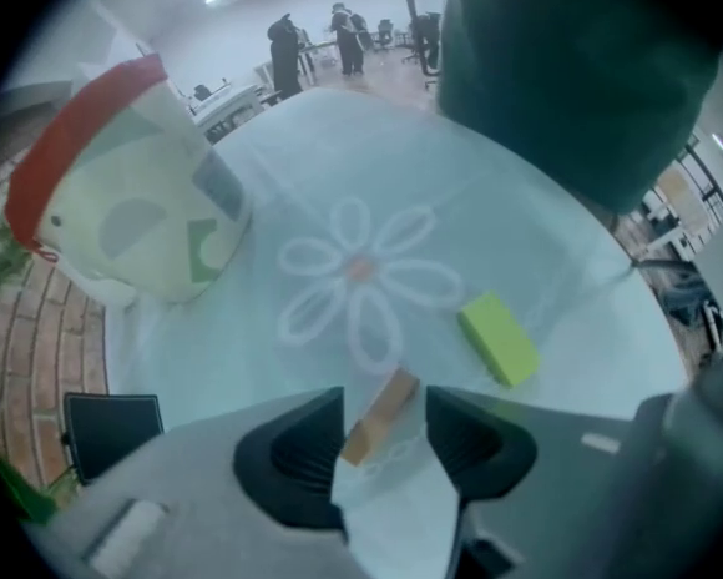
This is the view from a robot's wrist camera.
Point to a lime green toy block, then give the depth in cm. Return JSON.
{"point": [497, 341], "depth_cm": 10.3}

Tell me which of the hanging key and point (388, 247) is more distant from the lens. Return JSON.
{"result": null}

Is point (248, 236) more than 40 cm from where the picture was taken? Return JSON.
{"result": false}

